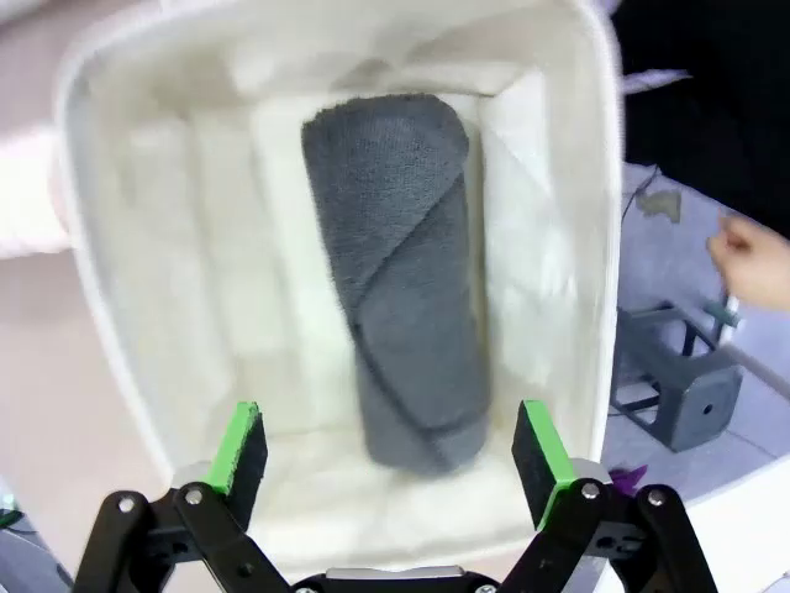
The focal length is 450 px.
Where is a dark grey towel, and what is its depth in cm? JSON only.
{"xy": [385, 157], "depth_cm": 19.1}
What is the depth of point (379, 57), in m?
0.214
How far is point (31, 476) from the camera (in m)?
0.323
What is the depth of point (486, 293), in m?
0.301
